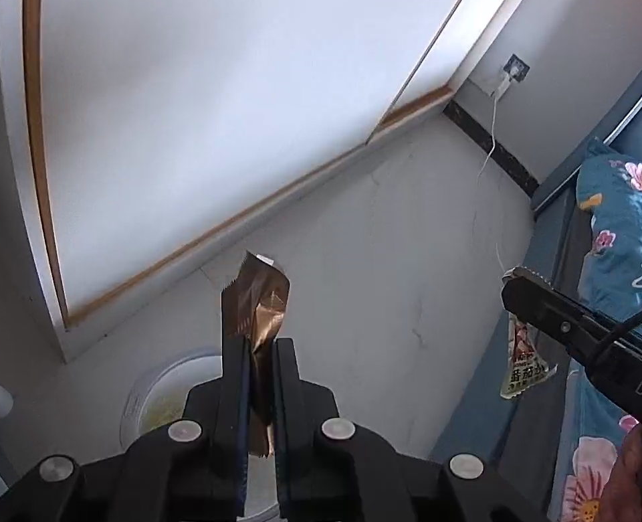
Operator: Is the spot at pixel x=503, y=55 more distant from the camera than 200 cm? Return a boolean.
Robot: false
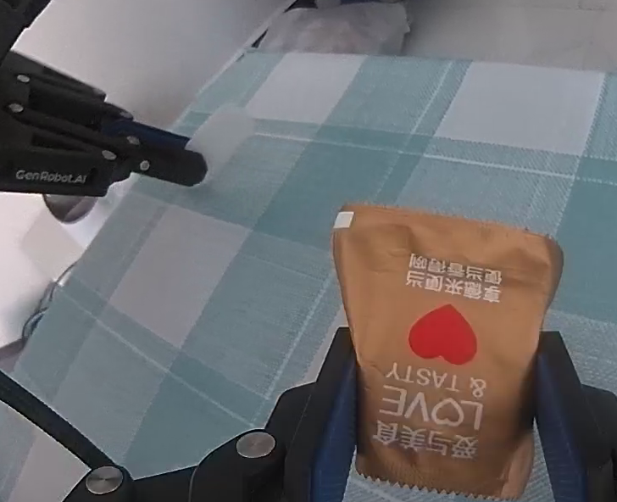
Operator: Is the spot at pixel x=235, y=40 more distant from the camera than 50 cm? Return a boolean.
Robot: true
